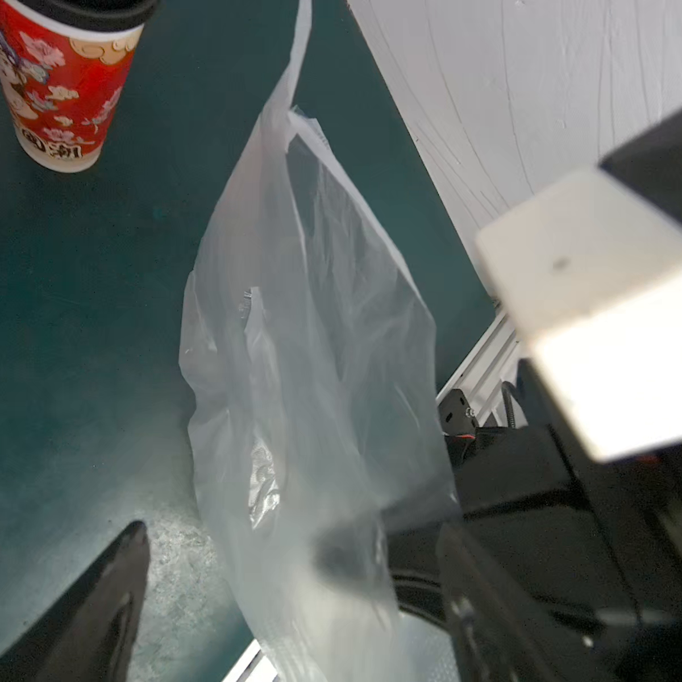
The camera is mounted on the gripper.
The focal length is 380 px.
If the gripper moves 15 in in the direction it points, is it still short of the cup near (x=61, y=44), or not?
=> No.
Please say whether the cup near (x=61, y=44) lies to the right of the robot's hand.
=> No.
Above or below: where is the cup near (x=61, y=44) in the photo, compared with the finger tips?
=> Above.
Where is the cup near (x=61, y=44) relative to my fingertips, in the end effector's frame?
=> Left 4.2 in / up 4.7 in / forward 5.9 in.
